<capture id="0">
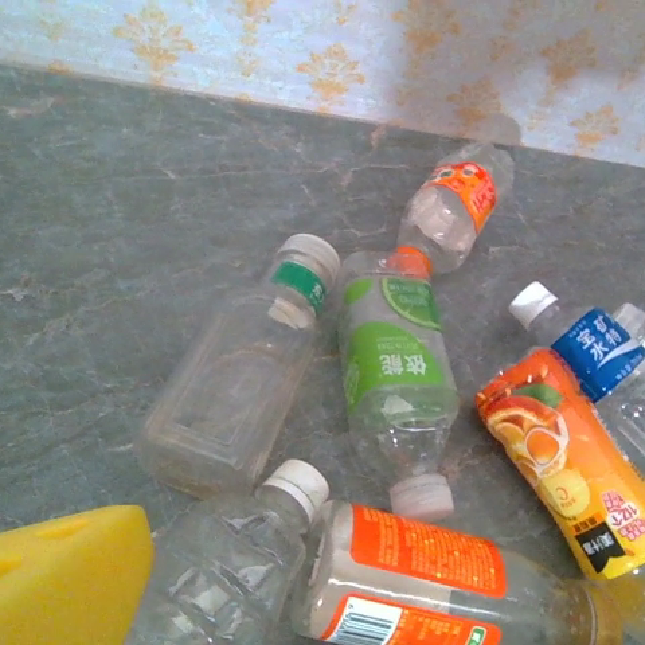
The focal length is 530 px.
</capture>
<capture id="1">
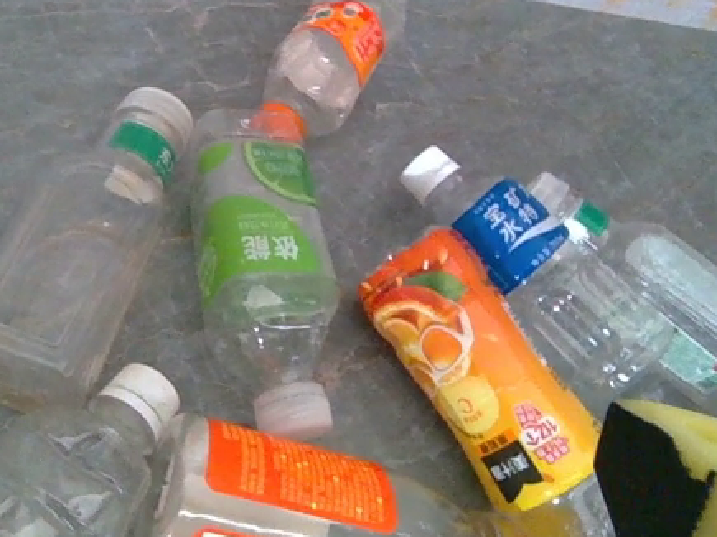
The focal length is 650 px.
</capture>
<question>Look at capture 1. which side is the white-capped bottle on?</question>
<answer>Left.</answer>
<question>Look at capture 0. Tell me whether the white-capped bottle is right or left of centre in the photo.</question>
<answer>Left.</answer>
